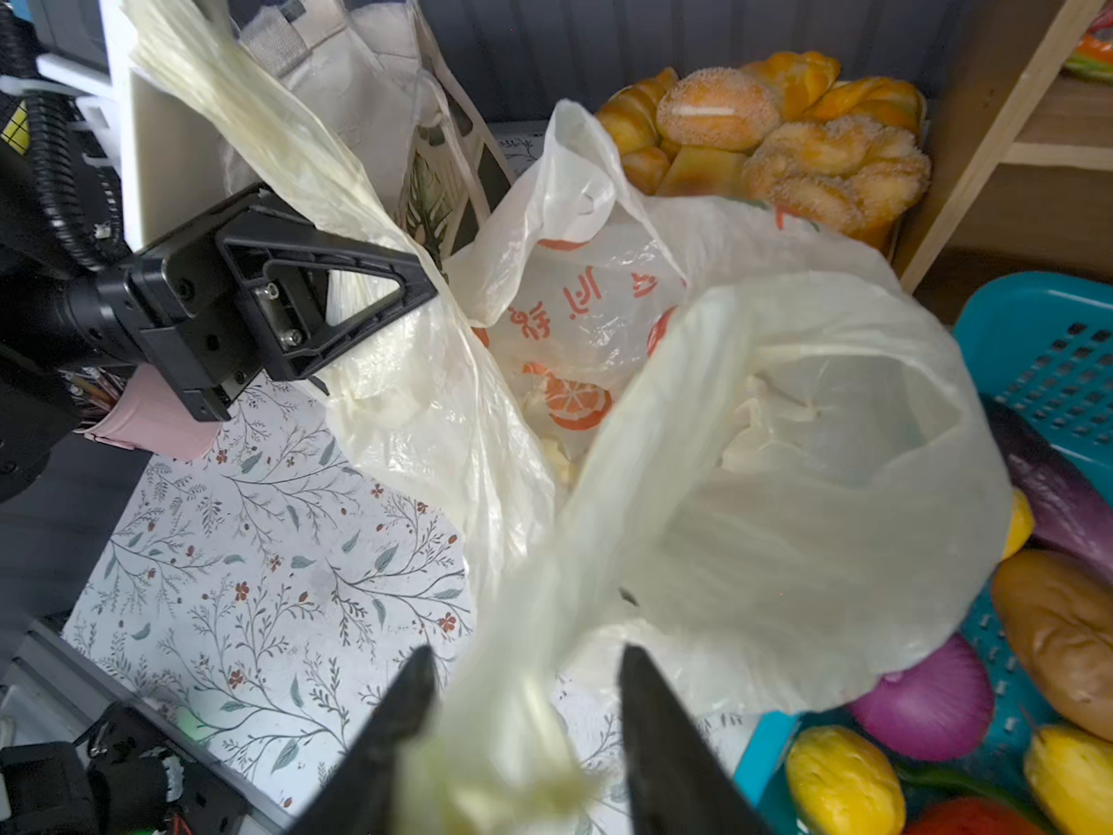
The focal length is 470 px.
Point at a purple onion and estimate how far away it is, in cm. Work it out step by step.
Location: (929, 705)
Edges: (880, 742), (988, 677)
Apparent size = sqrt((988 - 880)^2 + (742 - 677)^2) = 126 px
Real size ≈ 6.5 cm
Distance = focal length * real size / apparent size = 470 * 6.5 / 126 = 24.2 cm
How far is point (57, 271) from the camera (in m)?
0.18
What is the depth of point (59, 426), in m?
0.21
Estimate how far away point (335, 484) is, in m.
0.50
